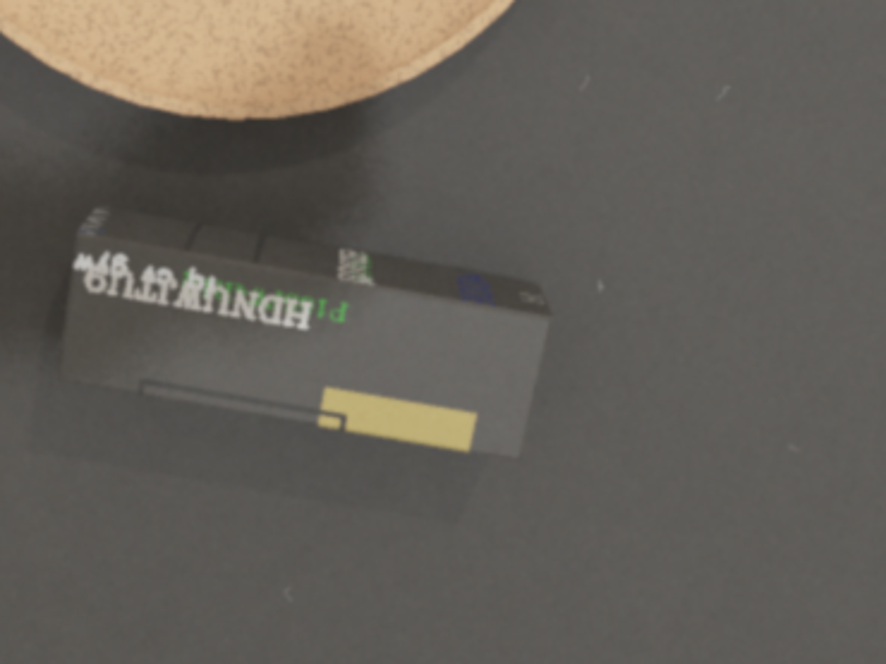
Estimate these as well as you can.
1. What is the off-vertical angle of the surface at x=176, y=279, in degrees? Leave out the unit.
90
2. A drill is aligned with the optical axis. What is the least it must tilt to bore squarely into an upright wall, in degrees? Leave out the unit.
71
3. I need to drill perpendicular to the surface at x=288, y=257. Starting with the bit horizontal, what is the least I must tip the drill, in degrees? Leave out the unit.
0
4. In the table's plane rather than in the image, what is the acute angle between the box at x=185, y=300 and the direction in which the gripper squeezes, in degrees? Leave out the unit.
10
